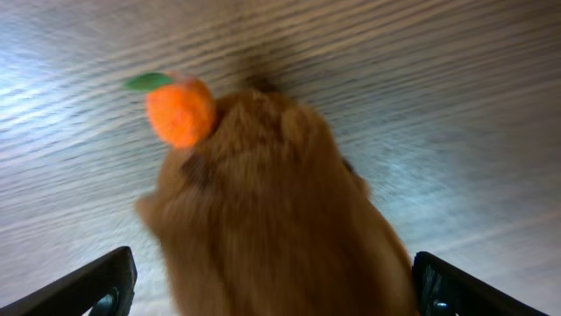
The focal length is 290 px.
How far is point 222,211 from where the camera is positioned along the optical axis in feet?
0.262

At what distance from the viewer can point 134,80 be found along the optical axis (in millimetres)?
114

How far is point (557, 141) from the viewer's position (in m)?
0.140

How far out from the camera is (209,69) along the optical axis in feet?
0.376

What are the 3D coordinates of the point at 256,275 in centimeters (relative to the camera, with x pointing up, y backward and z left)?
(-3.1, -7.5, 0.6)

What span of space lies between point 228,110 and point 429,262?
77mm

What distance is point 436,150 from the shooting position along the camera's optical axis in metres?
0.136

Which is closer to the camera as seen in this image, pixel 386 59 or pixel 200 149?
pixel 200 149

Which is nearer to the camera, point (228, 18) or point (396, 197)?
point (228, 18)

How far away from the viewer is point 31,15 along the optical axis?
103mm

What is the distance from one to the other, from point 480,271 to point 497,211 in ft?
0.144

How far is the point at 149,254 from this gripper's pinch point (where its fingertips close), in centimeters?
8.7

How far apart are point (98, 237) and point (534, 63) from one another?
0.219 m

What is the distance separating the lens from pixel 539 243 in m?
0.166

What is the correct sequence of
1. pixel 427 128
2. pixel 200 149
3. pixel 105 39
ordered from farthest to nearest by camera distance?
pixel 427 128, pixel 105 39, pixel 200 149

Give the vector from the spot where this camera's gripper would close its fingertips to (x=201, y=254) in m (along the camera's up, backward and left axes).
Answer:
(0.008, 0.016, 0.021)

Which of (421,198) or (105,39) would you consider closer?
(105,39)

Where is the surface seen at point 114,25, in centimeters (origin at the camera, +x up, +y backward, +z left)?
(5.0, -10.6, 6.2)

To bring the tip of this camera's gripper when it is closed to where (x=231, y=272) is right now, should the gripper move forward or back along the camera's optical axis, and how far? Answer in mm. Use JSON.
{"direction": "back", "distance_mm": 19}

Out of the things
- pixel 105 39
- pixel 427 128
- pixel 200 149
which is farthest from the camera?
pixel 427 128

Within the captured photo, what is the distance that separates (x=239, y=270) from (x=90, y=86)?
0.314ft

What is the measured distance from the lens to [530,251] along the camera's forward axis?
16.8 cm

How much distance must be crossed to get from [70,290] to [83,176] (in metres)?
0.078

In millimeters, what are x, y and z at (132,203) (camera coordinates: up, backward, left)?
(-22, -135, 69)

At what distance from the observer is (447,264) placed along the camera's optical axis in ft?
0.266

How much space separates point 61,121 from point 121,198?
42mm

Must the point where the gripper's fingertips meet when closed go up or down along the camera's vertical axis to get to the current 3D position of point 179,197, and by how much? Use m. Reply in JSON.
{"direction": "up", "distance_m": 0.023}
